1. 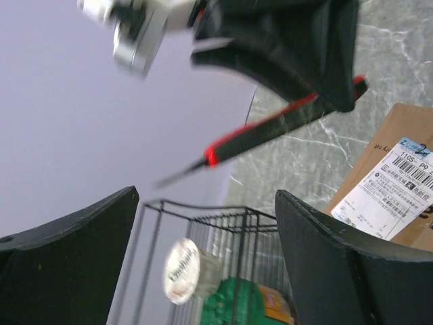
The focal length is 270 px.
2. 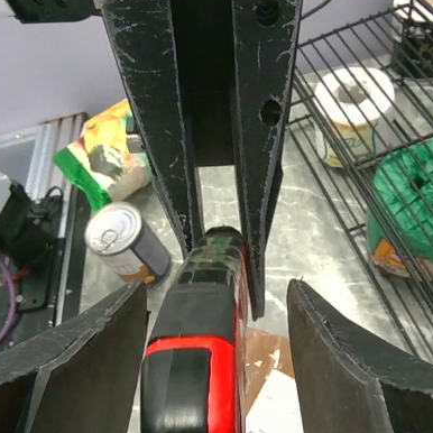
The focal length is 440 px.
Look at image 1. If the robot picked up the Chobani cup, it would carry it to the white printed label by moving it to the right in the frame.
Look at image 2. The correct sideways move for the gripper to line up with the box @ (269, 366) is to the right.
